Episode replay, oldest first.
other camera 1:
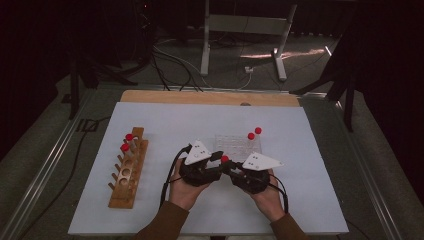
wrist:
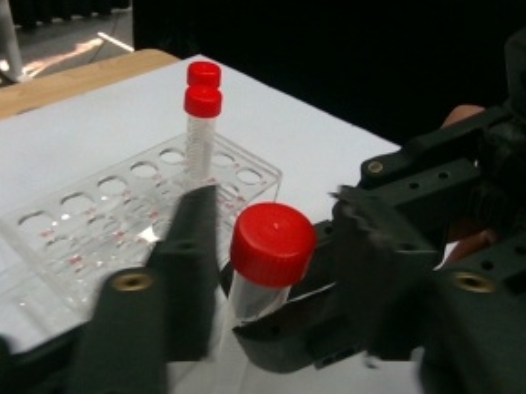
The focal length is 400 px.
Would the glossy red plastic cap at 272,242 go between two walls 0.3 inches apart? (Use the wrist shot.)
No
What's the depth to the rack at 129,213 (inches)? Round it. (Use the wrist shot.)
9 inches
